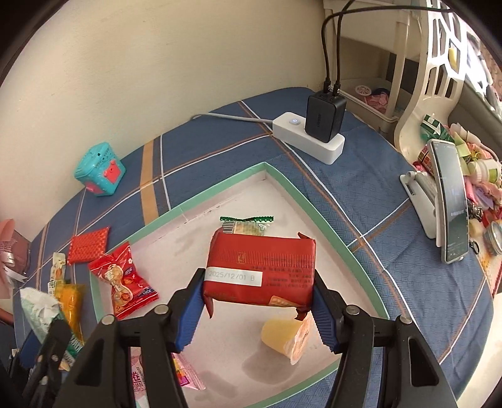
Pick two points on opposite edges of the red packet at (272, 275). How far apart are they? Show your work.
Actual size: about 5.9 cm
Endpoints: (205, 271), (313, 278)
Apparent size = sqrt((313 - 205)^2 + (278 - 271)^2) = 108 px
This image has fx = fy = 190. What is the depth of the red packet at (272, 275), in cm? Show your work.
Distance from the camera = focal length * actual size / apparent size = 190 * 5.9 / 108 = 10.4 cm
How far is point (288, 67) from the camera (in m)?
0.36
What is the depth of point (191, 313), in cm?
8.2
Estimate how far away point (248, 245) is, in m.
0.11
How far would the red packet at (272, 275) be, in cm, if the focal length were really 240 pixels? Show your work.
Distance from the camera = focal length * actual size / apparent size = 240 * 5.9 / 108 = 13.1 cm
